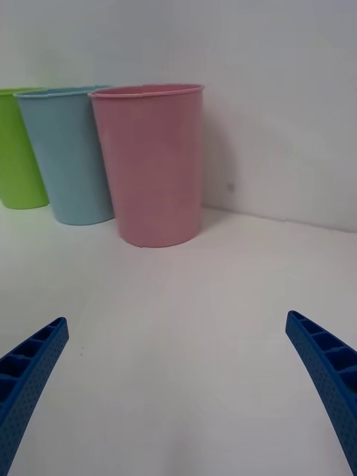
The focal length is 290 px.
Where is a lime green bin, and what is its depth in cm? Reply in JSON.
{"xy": [20, 179], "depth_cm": 58.3}
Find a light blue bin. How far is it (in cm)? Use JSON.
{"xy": [63, 136], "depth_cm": 45.4}
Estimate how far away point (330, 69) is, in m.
0.389
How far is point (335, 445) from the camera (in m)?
0.217
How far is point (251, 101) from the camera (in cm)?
45.1
